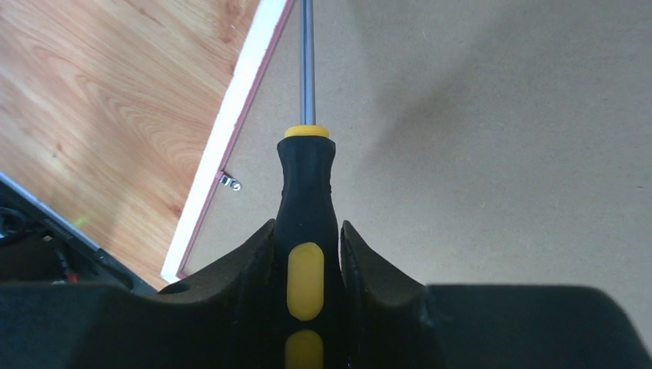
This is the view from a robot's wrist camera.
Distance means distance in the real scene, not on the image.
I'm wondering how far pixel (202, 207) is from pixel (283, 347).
Approx. 7.4 inches.
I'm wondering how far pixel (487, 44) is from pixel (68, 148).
Approx. 13.8 inches.
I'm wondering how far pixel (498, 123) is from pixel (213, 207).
Approx. 8.2 inches.
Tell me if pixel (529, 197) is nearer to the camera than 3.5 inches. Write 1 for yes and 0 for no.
0
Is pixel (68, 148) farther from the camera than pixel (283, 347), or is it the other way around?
Pixel (68, 148).
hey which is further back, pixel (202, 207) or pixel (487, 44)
Pixel (202, 207).
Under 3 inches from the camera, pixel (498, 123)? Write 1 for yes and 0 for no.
0
